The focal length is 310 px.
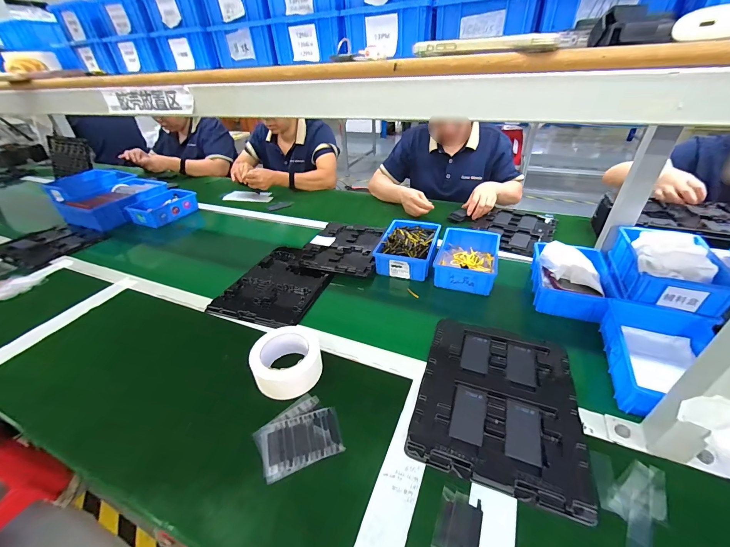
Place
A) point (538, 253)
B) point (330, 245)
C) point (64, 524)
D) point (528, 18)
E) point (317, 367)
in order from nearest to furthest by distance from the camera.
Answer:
point (528, 18), point (317, 367), point (538, 253), point (330, 245), point (64, 524)

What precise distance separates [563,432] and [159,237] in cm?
132.7

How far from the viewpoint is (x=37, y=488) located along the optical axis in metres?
0.979

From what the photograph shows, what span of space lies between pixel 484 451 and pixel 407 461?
0.342 feet

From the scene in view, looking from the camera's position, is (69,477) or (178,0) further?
(69,477)

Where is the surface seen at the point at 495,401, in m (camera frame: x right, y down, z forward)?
(0.199, 0.194, 0.467)

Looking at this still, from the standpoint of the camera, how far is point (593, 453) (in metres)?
0.405

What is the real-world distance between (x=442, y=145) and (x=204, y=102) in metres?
0.837

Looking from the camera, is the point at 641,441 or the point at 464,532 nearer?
the point at 464,532

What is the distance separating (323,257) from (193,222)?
70.2cm

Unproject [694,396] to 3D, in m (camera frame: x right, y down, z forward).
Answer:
(0.367, 0.137, 0.342)

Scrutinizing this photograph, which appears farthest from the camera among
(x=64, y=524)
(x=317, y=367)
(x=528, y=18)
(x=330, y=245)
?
(x=64, y=524)

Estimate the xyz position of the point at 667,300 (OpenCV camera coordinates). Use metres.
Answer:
(0.532, 0.048, 0.540)

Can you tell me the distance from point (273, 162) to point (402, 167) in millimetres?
635

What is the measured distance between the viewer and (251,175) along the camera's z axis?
1.197 meters

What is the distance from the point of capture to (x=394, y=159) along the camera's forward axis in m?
1.210

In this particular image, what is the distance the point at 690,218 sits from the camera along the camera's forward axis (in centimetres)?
80.4

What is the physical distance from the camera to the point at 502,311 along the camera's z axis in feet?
2.331

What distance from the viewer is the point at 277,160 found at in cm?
144.2

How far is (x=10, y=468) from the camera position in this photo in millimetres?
926

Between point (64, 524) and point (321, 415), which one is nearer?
point (321, 415)

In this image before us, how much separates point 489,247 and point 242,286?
0.643 meters

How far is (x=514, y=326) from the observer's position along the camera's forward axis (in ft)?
2.274
